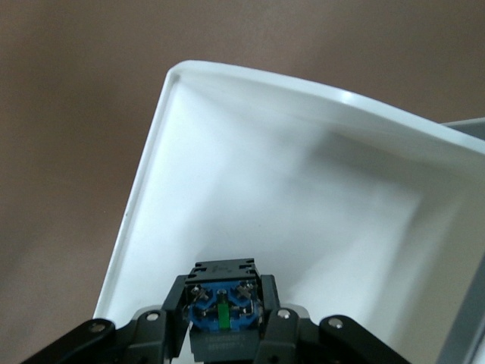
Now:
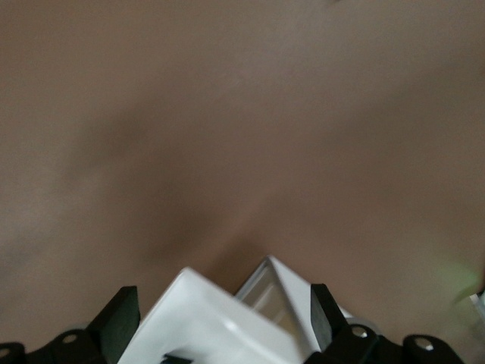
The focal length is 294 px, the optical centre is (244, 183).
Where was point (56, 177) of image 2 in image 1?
[13, 121]
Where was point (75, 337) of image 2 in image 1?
on the gripper
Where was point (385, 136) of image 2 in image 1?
out of view
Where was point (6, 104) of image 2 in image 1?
out of view
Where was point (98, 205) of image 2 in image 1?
[76, 143]
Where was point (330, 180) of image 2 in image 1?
[369, 11]
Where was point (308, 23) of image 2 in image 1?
out of view
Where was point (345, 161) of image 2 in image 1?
out of view
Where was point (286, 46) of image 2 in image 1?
out of view
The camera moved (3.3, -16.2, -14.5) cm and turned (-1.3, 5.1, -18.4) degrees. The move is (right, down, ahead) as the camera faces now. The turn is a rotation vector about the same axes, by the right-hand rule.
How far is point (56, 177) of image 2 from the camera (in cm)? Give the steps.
Same point in image 1: (13, 121)
Lens distortion: small
Corrected for the turn = (13, 121) rotated by (1.3, -5.1, 18.4) degrees = (2, 29)
Parallax in y = 29 − 177 = -148 px
Pixels from centre = 29 − 183 = -154 px
Depth = (focal length × move down − pixels from centre × move ahead) / parallax = (294 × (-16.2) − (-154) × (-14.5)) / (-148) = (-4762.8 − 2233) / (-148) = -6995.8 / (-148) = 47.3 cm
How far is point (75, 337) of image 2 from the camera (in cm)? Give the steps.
Same point in image 1: it moves with the camera, so can't triangulate
Depth by eye ≈ 10.4 cm
